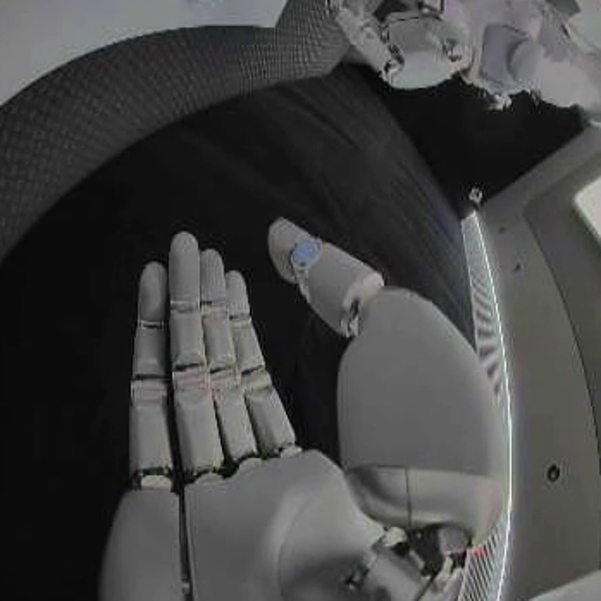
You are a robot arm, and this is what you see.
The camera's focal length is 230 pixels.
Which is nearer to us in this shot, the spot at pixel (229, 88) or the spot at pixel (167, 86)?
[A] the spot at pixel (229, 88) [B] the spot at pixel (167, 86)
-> B
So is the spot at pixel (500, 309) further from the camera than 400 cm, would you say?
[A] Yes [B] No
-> B
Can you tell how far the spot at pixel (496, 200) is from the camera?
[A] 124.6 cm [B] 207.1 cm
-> B
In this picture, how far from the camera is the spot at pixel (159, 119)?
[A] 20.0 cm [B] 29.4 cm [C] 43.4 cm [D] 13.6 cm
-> A
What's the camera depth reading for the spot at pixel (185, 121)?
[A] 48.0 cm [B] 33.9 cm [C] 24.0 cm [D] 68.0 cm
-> C
